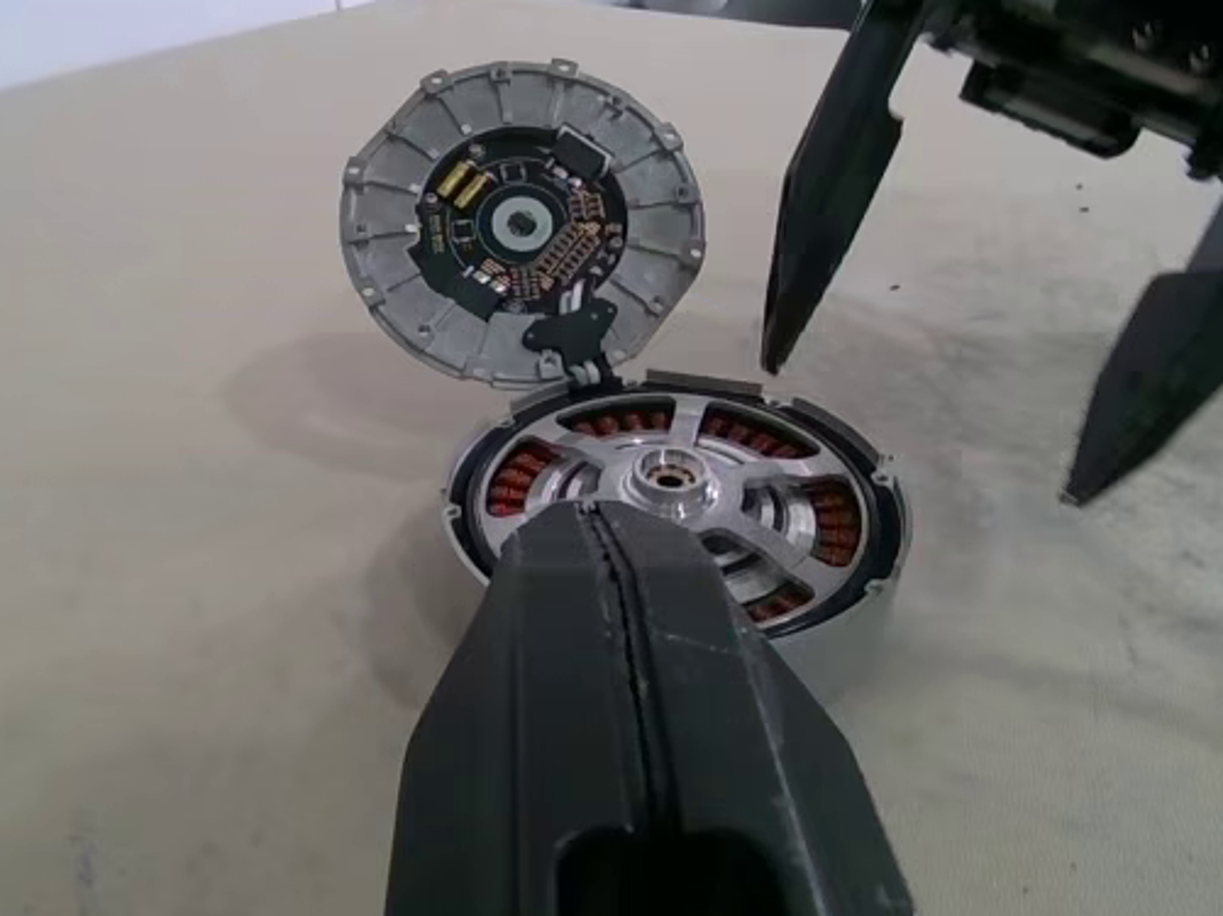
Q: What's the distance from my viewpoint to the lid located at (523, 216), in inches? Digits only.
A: 8.8
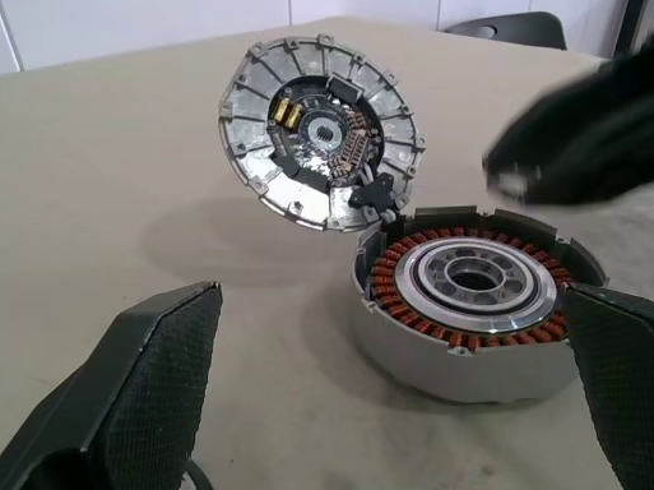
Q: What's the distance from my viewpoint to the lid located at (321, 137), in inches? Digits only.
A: 8.6
